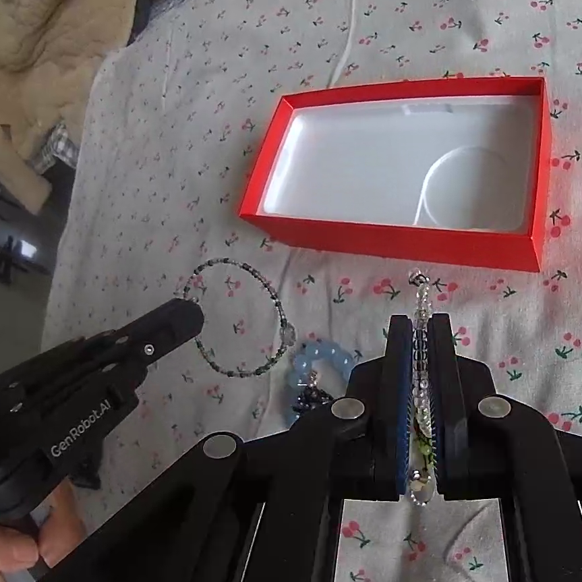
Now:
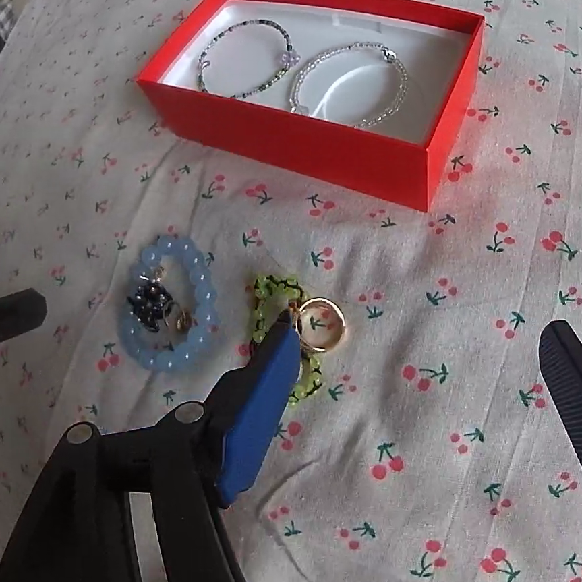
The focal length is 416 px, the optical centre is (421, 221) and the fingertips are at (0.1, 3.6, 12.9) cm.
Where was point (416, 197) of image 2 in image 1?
[528, 264]
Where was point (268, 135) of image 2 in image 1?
[381, 241]
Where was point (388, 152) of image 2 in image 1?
[497, 242]
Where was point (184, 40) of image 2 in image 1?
[268, 161]
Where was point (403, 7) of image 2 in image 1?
[466, 83]
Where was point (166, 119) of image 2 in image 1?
[275, 235]
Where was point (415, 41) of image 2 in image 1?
[487, 114]
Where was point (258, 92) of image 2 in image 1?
[361, 205]
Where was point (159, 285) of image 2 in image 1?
[317, 388]
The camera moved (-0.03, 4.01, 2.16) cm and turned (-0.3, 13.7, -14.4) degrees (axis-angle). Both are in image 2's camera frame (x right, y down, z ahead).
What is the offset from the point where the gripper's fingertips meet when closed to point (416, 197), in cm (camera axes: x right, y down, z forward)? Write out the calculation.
Match in image 1: (528, 264)
Lens distortion: small
With the camera's turn undone = (528, 264) rotated by (0.3, -13.7, 14.4) degrees = (414, 273)
Parallax in y = 273 − 197 = 76 px
Pixels from centre = 273 − 221 = 52 px
Depth = (focal length × move down − pixels from centre × move ahead) / parallax = (416 × 4.01 − 52 × 2.16) / 76 = (1668.16 − 112.32) / 76 = 1555.84 / 76 = 20.5 cm
Right of the camera = (x − centre x) × depth / focal length = (416 − 421) × 20.5 / 416 = -0.2 cm
Down from the camera = (y − centre y) × depth / focal length = (197 − 221) × 20.5 / 416 = -1.2 cm
Offset = (right, down, depth) − fingertips = (-0.2, -1.2, 20.5) − (0.1, 3.6, 12.9) = (-0.3, -4.8, 7.6) cm
Between the fingers? no
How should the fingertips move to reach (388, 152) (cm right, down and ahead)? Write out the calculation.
Match in image 1: (497, 242)
Lens distortion: small
With the camera's turn undone = (497, 242) rotated by (0.3, -13.7, 14.4) degrees = (390, 245)
Parallax in y = 245 − 152 = 93 px
Pixels from centre = 245 − 221 = 24 px
Depth = (focal length × move down − pixels from centre × move ahead) / parallax = (416 × 4.01 − 24 × 2.16) / 93 = (1668.16 − 51.84) / 93 = 1616.32 / 93 = 17.4 cm
Right of the camera = (x − centre x) × depth / focal length = (388 − 421) × 17.4 / 416 = -1.4 cm
Down from the camera = (y − centre y) × depth / focal length = (152 − 221) × 17.4 / 416 = -2.9 cm
Offset = (right, down, depth) − fingertips = (-1.4, -2.9, 17.4) − (0.1, 3.6, 12.9) = (-1.5, -6.5, 4.5) cm
Between the fingers? no
